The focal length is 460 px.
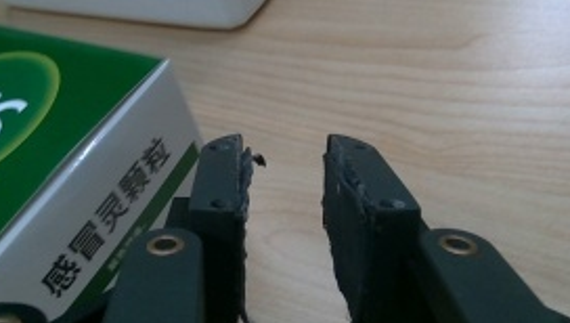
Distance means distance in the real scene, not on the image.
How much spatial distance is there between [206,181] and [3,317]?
0.125ft

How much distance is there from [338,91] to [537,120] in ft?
0.26

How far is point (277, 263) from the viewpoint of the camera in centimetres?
15.7

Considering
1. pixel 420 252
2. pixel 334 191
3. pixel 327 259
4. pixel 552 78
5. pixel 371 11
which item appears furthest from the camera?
pixel 371 11

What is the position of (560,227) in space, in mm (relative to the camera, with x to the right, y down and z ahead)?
(86, 21, 150)

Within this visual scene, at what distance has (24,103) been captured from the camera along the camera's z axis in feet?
0.44

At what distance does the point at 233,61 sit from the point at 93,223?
0.13 metres

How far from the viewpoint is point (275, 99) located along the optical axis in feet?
0.69

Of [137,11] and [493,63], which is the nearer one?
[493,63]

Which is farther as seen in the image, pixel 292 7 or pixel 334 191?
pixel 292 7

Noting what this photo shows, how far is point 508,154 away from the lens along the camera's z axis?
171 mm

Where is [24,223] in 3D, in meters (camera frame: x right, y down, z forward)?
(-0.065, 0.015, 0.108)

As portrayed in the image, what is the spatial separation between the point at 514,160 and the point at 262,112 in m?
0.10

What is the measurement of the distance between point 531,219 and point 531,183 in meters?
0.01

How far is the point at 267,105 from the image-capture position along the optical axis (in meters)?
0.21

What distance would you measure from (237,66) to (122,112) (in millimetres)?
110

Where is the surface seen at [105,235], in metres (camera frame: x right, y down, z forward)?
(-0.055, 0.023, 0.137)

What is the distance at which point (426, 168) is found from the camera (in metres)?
0.17

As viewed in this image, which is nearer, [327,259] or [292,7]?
[327,259]

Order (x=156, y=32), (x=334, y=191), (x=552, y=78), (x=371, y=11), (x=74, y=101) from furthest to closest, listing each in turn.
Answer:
(x=156, y=32)
(x=371, y=11)
(x=552, y=78)
(x=74, y=101)
(x=334, y=191)

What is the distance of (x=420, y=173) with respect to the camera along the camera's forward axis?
6.77 inches

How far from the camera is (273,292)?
151mm

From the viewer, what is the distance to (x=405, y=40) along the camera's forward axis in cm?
22.2
